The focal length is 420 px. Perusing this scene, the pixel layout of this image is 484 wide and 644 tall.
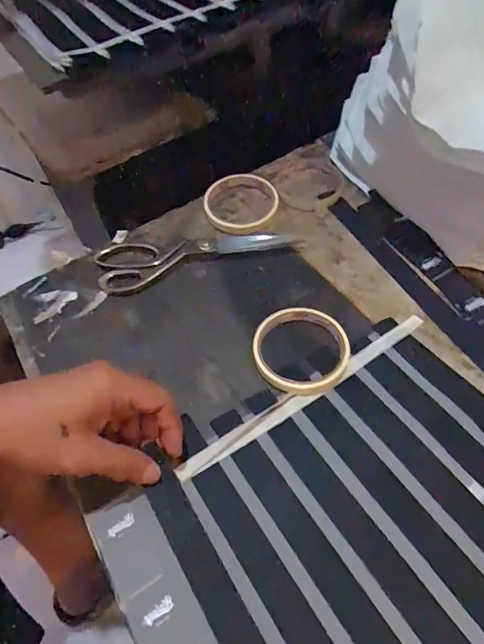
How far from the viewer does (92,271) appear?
0.457 metres

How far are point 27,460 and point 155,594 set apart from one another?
0.124 metres

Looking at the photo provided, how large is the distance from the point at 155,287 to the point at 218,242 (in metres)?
0.085

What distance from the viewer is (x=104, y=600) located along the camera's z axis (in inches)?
21.85

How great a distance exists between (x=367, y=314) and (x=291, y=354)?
8.8cm

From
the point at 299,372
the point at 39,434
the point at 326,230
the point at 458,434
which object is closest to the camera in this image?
the point at 39,434

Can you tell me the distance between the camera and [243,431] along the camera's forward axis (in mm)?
351

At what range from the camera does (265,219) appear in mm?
495

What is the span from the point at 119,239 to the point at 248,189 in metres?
0.169

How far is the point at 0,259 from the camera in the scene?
1055 mm

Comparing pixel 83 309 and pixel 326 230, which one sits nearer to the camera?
pixel 83 309

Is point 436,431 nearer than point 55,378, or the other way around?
point 55,378

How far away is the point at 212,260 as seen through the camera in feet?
1.514

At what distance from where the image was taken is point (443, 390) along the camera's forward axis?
14.37 inches

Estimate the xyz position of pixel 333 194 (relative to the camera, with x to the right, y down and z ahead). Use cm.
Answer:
(11.1, -15.5, 51.0)

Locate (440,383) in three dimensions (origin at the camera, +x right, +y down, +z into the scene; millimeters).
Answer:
(175, 54, 368)

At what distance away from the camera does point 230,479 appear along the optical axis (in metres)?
0.334

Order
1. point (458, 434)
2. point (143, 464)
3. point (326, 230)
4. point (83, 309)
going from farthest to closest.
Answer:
point (326, 230), point (83, 309), point (458, 434), point (143, 464)

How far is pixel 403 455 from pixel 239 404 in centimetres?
14.2

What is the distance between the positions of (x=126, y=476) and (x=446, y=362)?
0.950ft

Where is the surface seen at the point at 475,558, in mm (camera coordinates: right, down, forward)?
(163, 166, 293)

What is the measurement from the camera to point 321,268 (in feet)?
1.509

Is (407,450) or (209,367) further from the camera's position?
(209,367)
